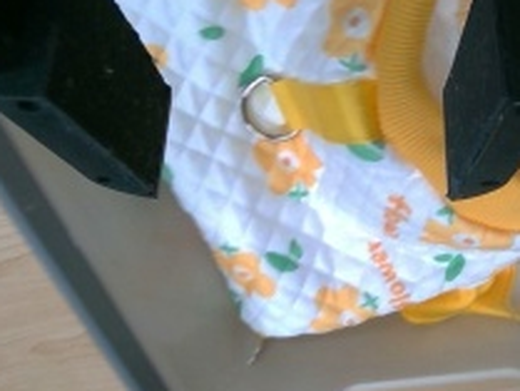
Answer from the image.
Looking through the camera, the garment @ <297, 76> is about 0.18 m away.
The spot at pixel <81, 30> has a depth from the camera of 0.08 m.
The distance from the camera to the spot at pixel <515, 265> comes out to 0.22 m.
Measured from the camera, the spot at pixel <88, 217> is 0.19 m away.
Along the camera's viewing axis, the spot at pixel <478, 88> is 0.08 m out.
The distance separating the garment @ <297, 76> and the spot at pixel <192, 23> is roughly 0.04 m.
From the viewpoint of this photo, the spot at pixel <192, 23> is 0.18 m away.
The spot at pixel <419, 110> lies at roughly 0.16 m from the camera.
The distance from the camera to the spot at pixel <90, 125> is 0.08 m.
